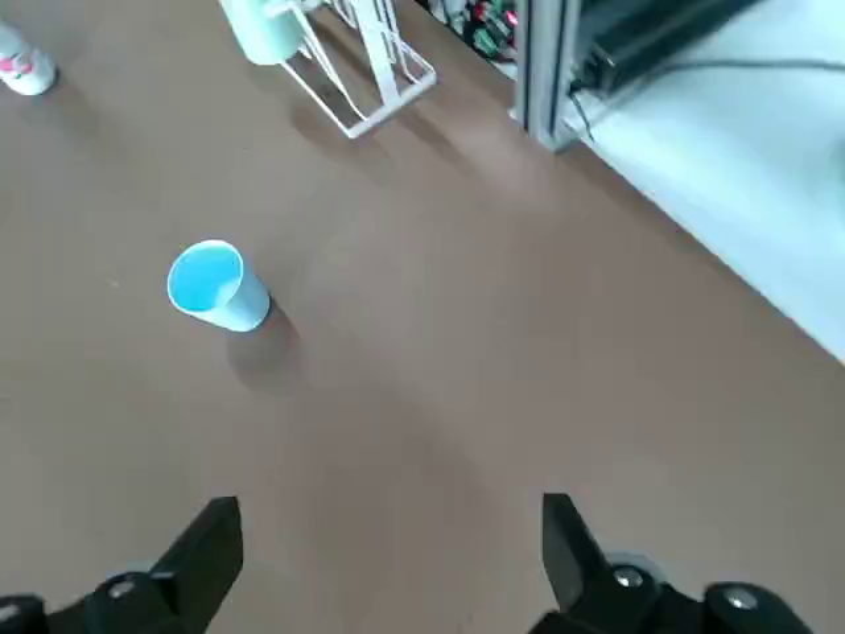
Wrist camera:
Q1. How far is it from the fingertips to the cup at (218, 285)?
A1. 44 centimeters.

